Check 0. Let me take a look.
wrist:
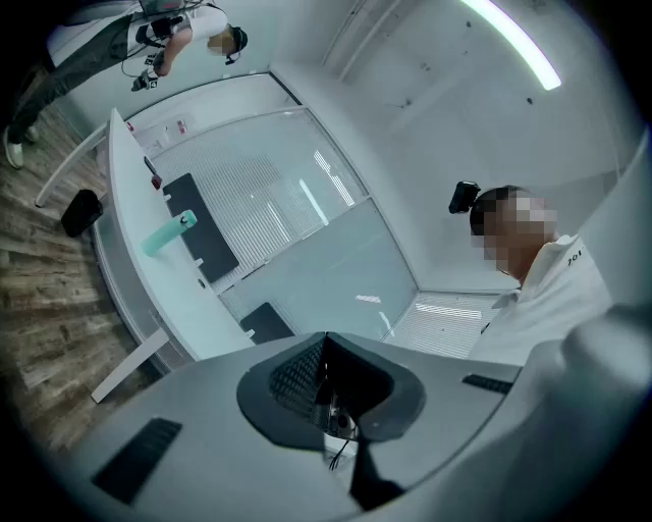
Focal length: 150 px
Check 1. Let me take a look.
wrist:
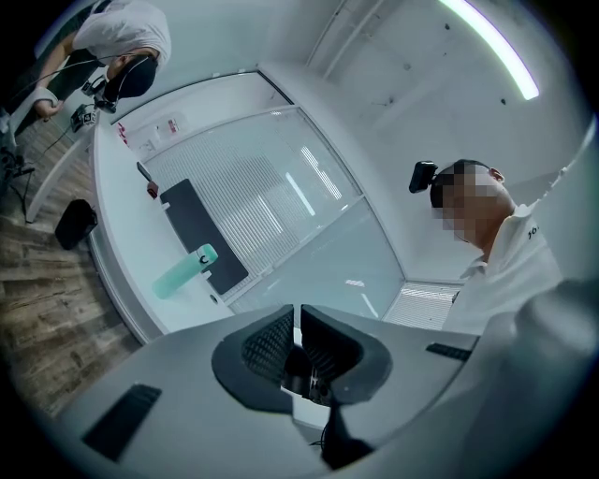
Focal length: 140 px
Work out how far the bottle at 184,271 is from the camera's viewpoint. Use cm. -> 35cm
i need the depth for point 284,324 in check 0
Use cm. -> 105cm
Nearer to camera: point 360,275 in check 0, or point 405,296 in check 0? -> point 360,275 in check 0
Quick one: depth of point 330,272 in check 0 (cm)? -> 127cm
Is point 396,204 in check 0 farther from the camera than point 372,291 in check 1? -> yes
